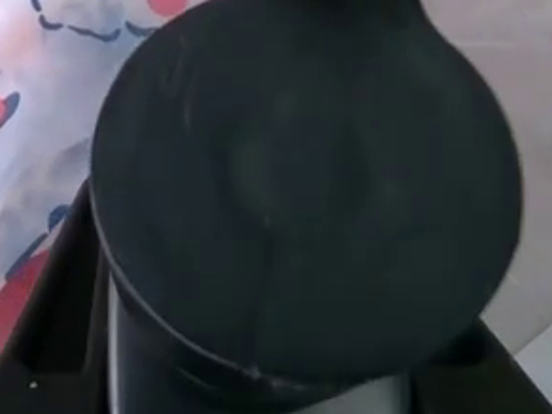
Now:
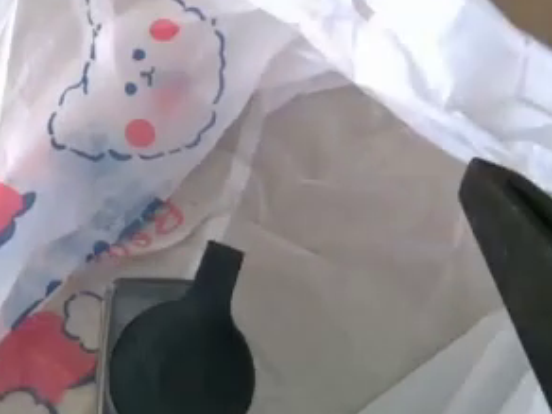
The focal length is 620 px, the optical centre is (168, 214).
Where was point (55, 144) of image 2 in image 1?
[46, 23]
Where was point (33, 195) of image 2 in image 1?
[16, 97]
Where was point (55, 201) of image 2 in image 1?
[56, 100]
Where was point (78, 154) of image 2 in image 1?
[82, 33]
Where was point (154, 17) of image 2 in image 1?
out of view
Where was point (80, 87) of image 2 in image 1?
out of view
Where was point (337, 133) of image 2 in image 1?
out of view
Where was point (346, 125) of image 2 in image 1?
out of view
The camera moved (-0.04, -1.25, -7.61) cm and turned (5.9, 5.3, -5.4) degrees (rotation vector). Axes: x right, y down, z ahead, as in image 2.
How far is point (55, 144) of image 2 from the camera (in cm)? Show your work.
Match in image 1: (46, 23)
Lens distortion: small
Without the rotation = (46, 23) rotated by (-5.9, -5.3, 5.4) degrees = (5, 75)
Shift in y = 75 − 144 = -69 px
Pixels from centre = 75 − 214 = -139 px
Depth = (focal length × move down − pixels from centre × move ahead) ÷ shift = (620 × (-1.25) − (-139) × (-7.61)) ÷ (-69) = (-775 − 1057.79) ÷ (-69) = -1832.79 ÷ (-69) = 26.6 cm
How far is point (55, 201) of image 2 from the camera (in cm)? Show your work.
Match in image 1: (56, 100)
Lens distortion: small
Without the rotation = (56, 100) rotated by (-5.9, -5.3, 5.4) degrees = (6, 151)
Shift in y = 151 − 201 = -50 px
Pixels from centre = 151 − 214 = -63 px
Depth = (focal length × move down − pixels from centre × move ahead) ÷ shift = (620 × (-1.25) − (-63) × (-7.61)) ÷ (-50) = (-775 − 479.43) ÷ (-50) = -1254.43 ÷ (-50) = 25.1 cm
